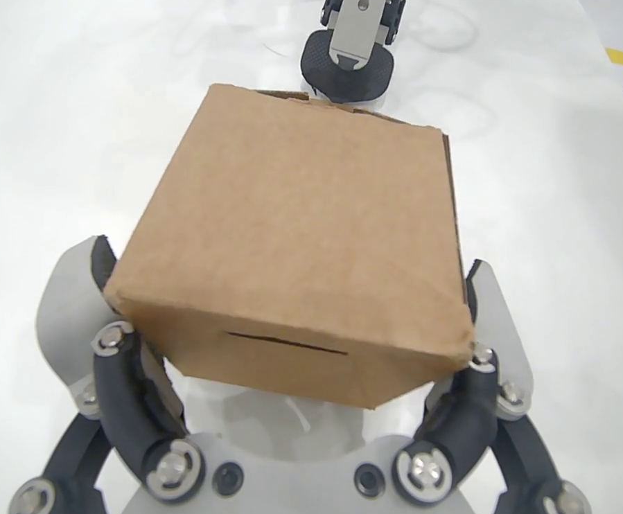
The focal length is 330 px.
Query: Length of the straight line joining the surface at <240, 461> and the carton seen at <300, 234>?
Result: The surface at <240, 461> and the carton seen at <300, 234> are 5.1 cm apart.
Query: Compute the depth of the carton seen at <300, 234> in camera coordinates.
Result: In camera coordinates, the carton seen at <300, 234> has a depth of 8.4 cm.
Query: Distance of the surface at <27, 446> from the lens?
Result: The distance from the camera to the surface at <27, 446> is 12.3 cm.
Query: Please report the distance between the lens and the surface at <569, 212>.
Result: From the viewpoint of this photo, the surface at <569, 212> is 20.6 cm away.
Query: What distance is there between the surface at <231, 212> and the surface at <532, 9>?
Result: Measured point to point, the surface at <231, 212> and the surface at <532, 9> are 40.2 cm apart.
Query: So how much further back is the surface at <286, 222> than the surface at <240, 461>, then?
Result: The surface at <286, 222> sits deeper in the scene than the surface at <240, 461>, by 2.4 cm.
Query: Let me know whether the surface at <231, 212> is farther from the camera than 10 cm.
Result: No
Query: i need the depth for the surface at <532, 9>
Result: The depth of the surface at <532, 9> is 30.9 cm.
